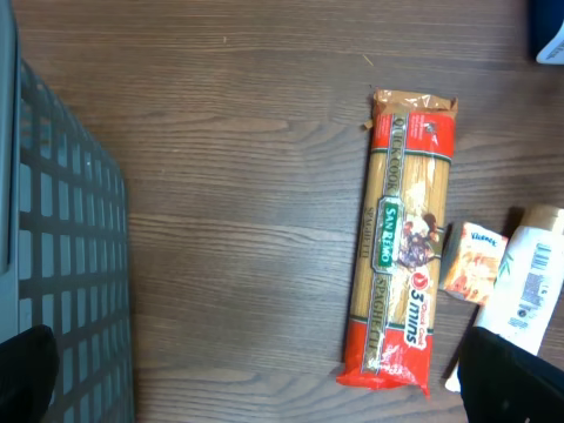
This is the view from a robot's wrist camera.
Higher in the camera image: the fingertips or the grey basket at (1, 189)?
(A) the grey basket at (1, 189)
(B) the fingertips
(A) the grey basket at (1, 189)
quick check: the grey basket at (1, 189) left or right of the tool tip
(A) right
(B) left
(B) left
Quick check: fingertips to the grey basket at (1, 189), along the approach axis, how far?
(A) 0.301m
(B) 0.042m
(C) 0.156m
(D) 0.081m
(D) 0.081m
